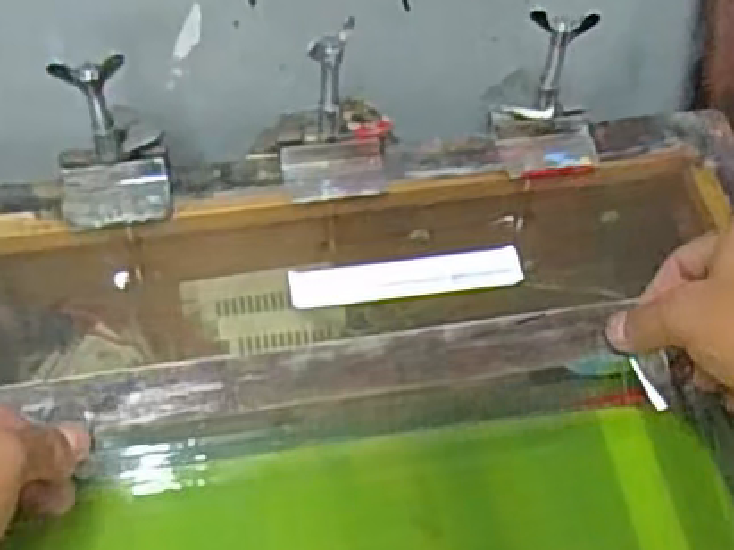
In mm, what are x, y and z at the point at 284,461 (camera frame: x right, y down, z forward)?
(-38, 86, 472)

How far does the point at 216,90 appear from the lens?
2.330ft

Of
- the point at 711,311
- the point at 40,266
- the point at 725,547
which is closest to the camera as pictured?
the point at 711,311

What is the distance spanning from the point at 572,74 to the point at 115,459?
460 mm

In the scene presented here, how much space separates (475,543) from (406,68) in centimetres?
35.9

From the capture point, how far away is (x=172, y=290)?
67.4cm

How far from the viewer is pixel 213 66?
69.7 cm

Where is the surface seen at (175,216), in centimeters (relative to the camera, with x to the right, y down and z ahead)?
(-10.9, -3.3, 58.8)

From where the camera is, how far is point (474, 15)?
2.294 ft

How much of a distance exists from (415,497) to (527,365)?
81 millimetres

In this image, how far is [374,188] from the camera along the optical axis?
0.60 metres

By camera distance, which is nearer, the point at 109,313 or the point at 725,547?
the point at 725,547

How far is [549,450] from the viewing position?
49.6 cm

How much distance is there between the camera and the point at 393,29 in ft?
2.26

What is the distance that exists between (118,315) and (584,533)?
0.34 m

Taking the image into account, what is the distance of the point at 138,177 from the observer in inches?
23.25

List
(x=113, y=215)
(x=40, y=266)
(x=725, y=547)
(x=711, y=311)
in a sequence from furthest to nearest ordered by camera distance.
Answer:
(x=40, y=266) > (x=113, y=215) > (x=725, y=547) > (x=711, y=311)

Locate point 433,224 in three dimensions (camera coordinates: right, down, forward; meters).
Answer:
(0.044, -0.034, 0.676)

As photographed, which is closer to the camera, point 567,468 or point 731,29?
point 567,468

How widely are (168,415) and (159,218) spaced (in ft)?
0.51

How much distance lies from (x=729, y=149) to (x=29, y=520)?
44.9 cm

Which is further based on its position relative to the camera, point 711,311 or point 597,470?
point 597,470

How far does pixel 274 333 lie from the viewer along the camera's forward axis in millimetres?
642
